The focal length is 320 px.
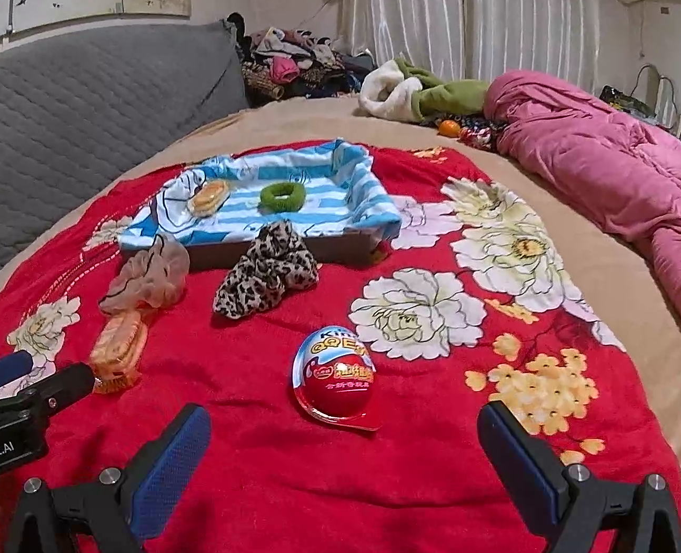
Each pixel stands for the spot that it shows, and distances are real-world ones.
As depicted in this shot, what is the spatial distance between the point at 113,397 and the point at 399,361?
0.739 feet

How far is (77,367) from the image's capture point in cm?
12.9

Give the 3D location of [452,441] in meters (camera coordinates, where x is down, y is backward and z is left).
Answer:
(0.096, -0.164, -0.067)

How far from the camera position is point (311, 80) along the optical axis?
1.67 meters

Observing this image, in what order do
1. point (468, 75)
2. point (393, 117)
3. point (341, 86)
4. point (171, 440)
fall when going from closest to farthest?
point (171, 440)
point (393, 117)
point (341, 86)
point (468, 75)

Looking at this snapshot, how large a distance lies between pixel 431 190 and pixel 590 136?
0.41 m

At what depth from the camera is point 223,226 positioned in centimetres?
40.2

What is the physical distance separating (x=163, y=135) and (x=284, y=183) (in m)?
0.88

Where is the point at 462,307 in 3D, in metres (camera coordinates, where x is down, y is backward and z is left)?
(0.024, -0.251, -0.100)

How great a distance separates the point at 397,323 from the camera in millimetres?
251

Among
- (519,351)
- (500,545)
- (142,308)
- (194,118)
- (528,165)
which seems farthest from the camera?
(194,118)

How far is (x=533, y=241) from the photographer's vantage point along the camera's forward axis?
1.038 ft

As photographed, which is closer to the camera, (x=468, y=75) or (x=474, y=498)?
(x=474, y=498)

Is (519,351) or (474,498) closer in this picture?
(474,498)

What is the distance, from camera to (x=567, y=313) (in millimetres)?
235

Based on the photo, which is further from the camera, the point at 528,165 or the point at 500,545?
the point at 528,165

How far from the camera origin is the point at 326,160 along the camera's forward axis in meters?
0.49

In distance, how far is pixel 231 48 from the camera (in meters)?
1.44

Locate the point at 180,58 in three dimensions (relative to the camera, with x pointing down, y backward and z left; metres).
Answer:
(-0.971, -1.044, 0.689)

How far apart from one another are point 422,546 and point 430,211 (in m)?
0.38

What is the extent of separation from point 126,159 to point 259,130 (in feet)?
1.48

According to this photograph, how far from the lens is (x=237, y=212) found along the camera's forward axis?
444mm
